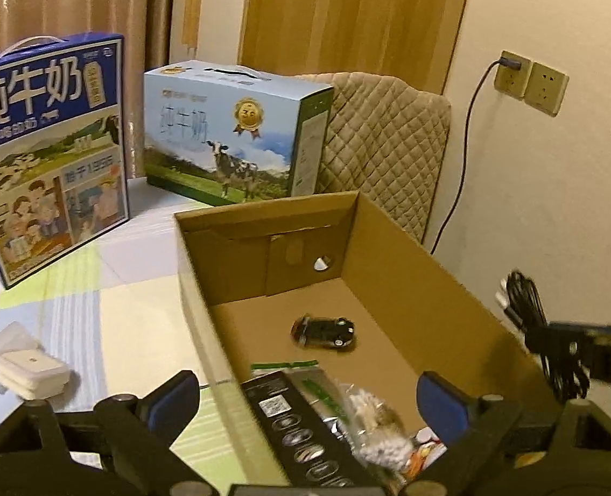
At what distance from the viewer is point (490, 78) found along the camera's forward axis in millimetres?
746

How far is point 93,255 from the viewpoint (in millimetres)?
490

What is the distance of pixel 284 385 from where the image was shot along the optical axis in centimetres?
26.2

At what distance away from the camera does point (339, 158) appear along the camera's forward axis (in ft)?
2.520

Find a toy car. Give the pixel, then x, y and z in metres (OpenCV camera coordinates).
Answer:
(324,332), at (0.020, 0.088, 0.417)

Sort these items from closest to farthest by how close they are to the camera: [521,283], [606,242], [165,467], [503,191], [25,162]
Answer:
[165,467] < [521,283] < [25,162] < [606,242] < [503,191]

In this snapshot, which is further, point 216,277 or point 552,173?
point 552,173

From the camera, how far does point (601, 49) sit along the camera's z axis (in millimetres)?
500

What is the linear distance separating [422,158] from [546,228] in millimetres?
317

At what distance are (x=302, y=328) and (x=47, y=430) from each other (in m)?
0.359

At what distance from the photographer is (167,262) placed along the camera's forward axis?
19.70 inches

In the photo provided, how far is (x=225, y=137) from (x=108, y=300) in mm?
274

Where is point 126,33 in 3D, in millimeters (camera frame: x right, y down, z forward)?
(-595, -732, 1118)

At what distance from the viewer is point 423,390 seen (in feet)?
0.424

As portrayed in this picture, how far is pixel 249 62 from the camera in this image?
25.40 inches

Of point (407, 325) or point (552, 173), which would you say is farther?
point (552, 173)

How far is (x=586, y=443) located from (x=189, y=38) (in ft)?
3.468

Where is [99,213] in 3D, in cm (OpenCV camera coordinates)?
(-28.6, -5.2, 50.7)
